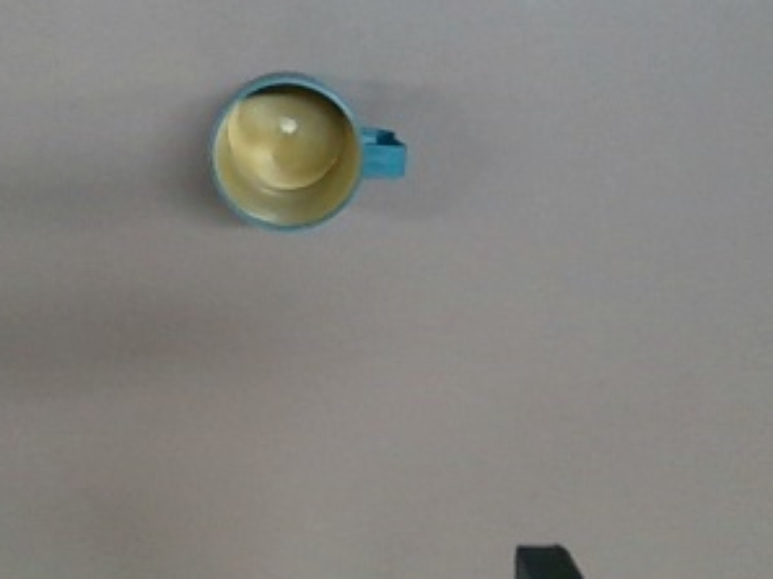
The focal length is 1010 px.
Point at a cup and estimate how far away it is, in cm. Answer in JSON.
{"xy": [294, 157], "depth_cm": 60.7}
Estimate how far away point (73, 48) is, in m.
0.616
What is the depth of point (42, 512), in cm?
67.3
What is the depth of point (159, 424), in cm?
65.9
